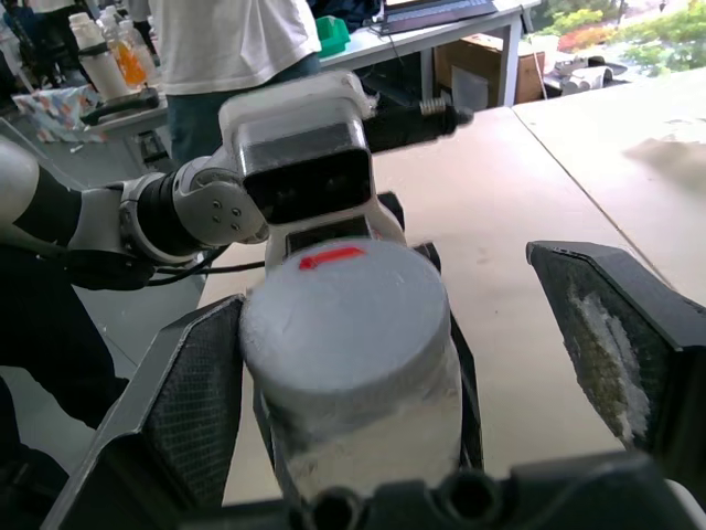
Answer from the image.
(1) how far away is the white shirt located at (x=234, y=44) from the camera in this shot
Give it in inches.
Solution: Around 36.0 in.
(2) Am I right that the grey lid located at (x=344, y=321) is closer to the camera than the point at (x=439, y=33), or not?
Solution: yes
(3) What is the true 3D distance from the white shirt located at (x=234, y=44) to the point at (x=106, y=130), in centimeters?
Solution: The distance is about 41.0 cm.
